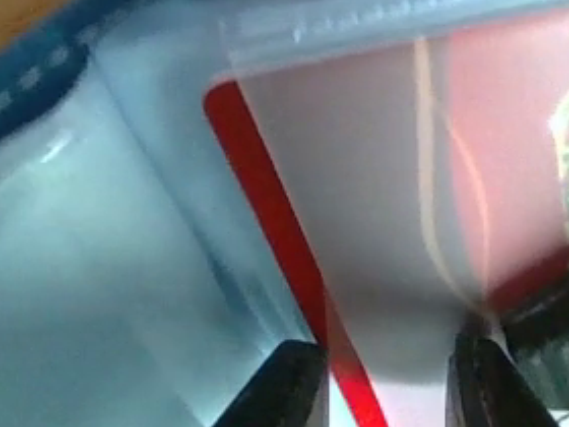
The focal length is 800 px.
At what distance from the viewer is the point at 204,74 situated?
69 mm

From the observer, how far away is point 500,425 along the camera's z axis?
0.071m

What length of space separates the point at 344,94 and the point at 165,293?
35 millimetres

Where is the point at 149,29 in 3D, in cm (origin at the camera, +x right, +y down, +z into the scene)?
(-1.2, -1.6, 6.8)

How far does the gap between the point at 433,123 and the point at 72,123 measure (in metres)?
0.032

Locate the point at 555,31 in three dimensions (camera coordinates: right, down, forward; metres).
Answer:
(0.022, -0.015, 0.062)

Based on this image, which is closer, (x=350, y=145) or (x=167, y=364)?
(x=350, y=145)

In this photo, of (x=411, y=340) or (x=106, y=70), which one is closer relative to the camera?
(x=106, y=70)

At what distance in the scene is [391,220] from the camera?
0.265ft

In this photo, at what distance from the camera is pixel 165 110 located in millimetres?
73

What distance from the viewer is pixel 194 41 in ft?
0.221

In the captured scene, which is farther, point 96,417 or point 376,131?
point 96,417

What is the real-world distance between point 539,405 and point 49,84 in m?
0.053

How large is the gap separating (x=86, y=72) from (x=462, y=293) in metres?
0.046

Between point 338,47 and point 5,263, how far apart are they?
0.119ft

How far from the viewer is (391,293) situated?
90mm

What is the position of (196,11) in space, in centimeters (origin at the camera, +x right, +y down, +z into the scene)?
(-0.7, -1.7, 6.7)

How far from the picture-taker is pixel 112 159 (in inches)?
3.07

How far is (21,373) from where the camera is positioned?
0.084m

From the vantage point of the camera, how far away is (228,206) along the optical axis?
0.275 feet
